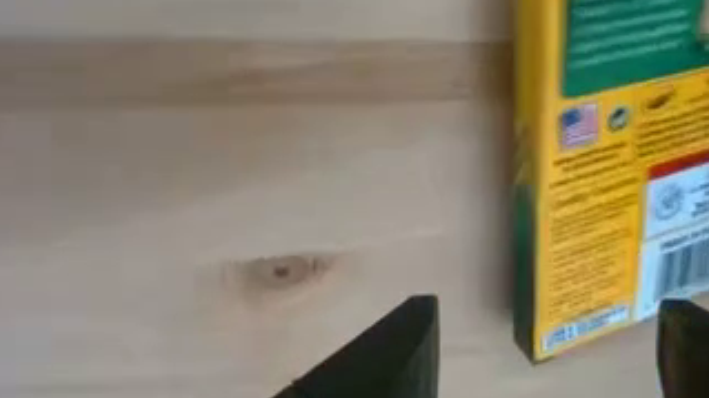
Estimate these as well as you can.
The spot at (478,165) is how far from the camera? 6.0in
The spot at (161,245) is how far from the camera? 5.5in
The spot at (492,241) is how far from the camera? 6.4in
The spot at (285,254) is how far from the camera? 5.9in
The spot at (332,5) is how far from the camera? 5.1in
The spot at (503,147) is how far from the camera? 6.0in
